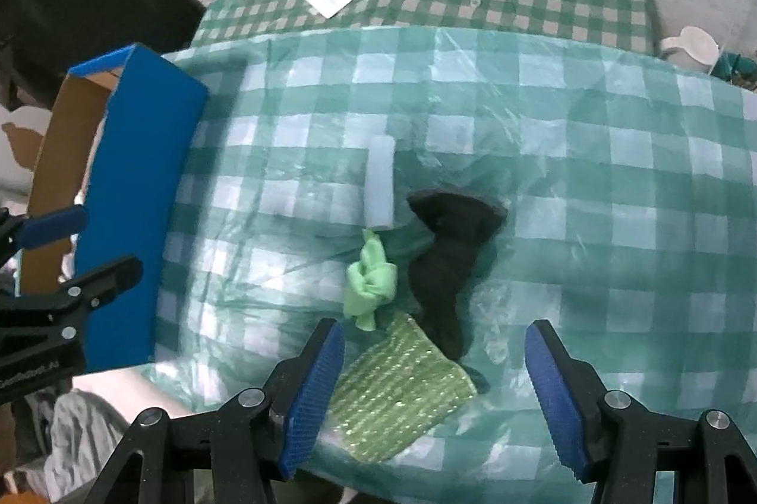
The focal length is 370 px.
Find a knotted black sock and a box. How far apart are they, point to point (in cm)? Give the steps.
Knotted black sock: pixel (460, 222), depth ≈ 23.1 cm
Box: pixel (126, 160), depth ≈ 23.6 cm
Gap across the image ≈ 29.4 cm
Depth gap = 23.6 - 23.1 = 0.5 cm
Distance = √(gap across the image² + depth gap²) = √(29.4² + 0.5²) = 29.4 cm
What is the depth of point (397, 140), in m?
0.271
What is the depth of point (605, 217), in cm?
23.6
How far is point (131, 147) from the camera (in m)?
0.239
